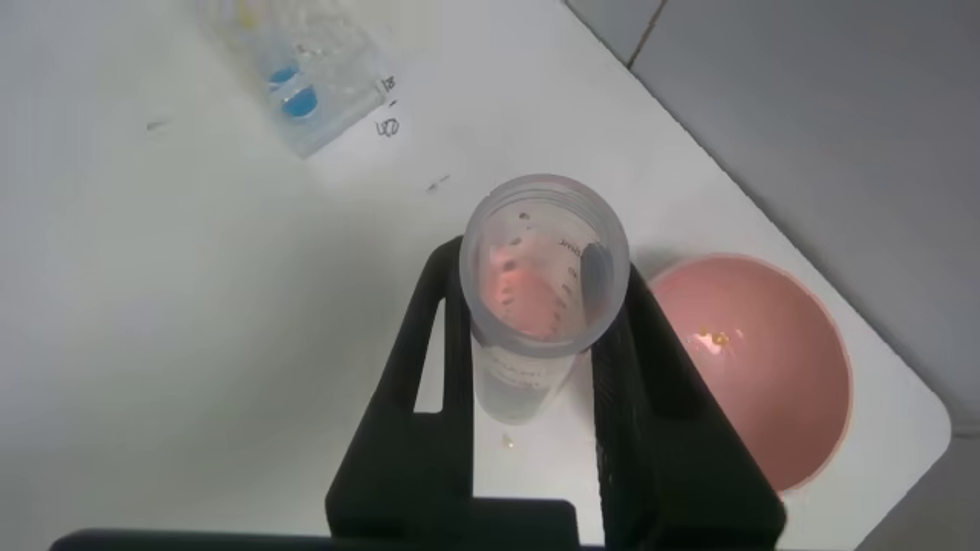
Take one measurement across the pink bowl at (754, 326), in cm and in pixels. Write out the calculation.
True size ≈ 13.8 cm
Opposite edges: (708, 255), (832, 452)
Size in the image = √((832 - 708)² + (452 - 255)²) = 233 px
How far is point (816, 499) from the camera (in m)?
0.360
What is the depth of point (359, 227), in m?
0.384
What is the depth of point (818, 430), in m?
0.308
